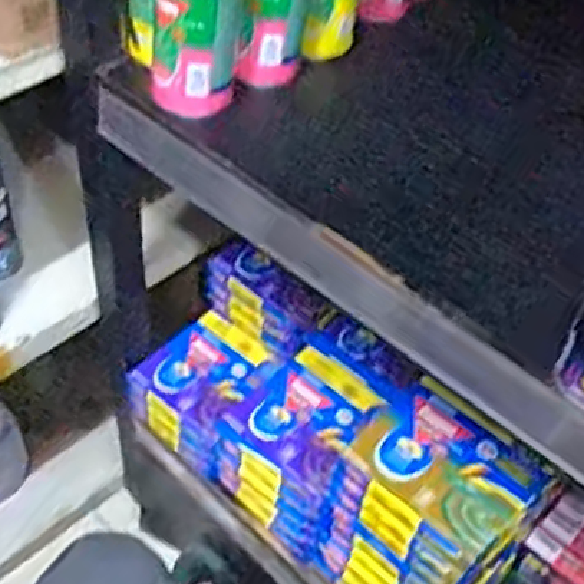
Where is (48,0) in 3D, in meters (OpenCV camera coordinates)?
(-0.197, -0.236, 0.668)

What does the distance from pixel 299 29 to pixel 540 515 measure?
21.10 inches

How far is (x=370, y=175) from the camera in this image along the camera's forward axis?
821 millimetres

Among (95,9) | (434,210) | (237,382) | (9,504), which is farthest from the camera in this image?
(9,504)

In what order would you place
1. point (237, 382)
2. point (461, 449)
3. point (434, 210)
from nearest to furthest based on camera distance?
point (461, 449), point (434, 210), point (237, 382)

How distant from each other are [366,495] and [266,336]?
27.0 cm

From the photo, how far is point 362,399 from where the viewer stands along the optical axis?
0.905 metres

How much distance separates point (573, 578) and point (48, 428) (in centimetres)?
72.0

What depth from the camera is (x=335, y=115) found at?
78.6 cm

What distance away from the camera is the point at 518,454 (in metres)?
0.761

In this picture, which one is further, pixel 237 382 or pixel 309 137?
pixel 237 382

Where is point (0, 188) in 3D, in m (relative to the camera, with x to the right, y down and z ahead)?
(-0.307, -0.109, 0.871)

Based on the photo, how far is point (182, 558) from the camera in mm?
1110

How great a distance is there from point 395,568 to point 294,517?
118 mm

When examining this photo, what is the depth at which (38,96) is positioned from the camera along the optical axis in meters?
0.978

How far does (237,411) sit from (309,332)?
0.123 meters

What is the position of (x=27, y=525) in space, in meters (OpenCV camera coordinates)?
(-0.360, 0.317, 1.145)

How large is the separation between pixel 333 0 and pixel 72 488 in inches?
31.48

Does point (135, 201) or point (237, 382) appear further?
point (237, 382)

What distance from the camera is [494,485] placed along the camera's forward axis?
2.419 ft

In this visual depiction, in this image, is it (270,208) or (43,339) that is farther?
(43,339)

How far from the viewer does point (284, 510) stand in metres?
0.871

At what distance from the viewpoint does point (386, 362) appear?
961 millimetres
